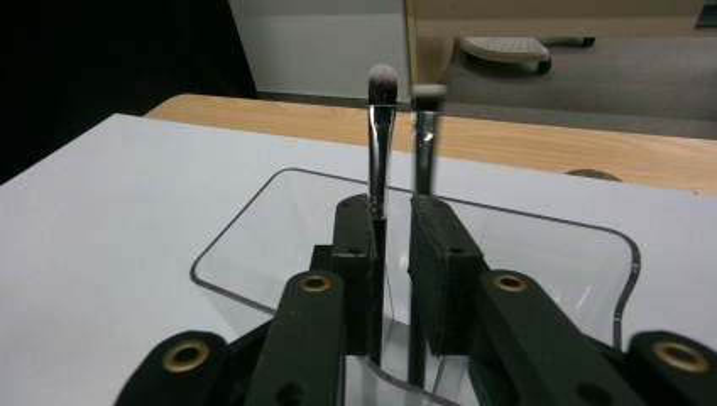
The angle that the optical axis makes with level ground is 42°.
